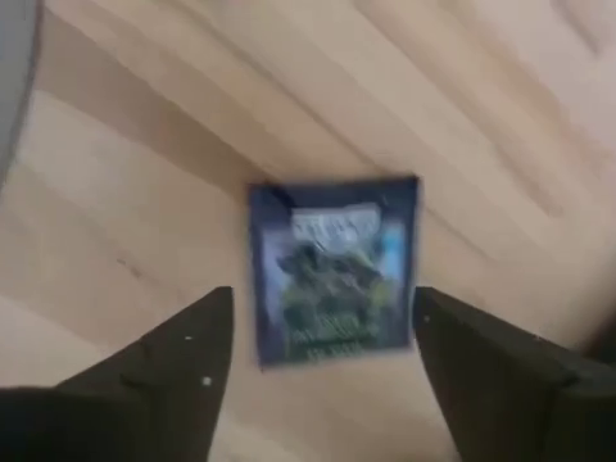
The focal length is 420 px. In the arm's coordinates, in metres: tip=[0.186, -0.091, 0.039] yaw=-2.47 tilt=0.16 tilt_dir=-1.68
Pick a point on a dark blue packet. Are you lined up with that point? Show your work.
Dark blue packet: pixel (334, 272)
Spot straight below the gripper: (303, 252)
Offset right in the image ~ 0.012 m
Offset up in the image ~ -0.008 m
Image right, in the arm's axes = (cos(yaw), sin(yaw)) = (cos(-2.47), sin(-2.47)) = (-0.783, -0.622)
Image up, in the arm's axes = (-sin(yaw), cos(yaw)) = (0.622, -0.783)
Move = offset right * image right + offset up * image up = 0.012 * (-0.783, -0.622) + (-0.008) * (0.622, -0.783) = (-0.014, -0.001) m
Goal = tip + move = (0.186, -0.091) + (-0.014, -0.001) = (0.172, -0.092) m
Distance to move = sqrt((-0.014)**2 + (-0.001)**2) = 0.014 m
Lined up (within 0.02 m)? 0.014 < 0.02, so yes
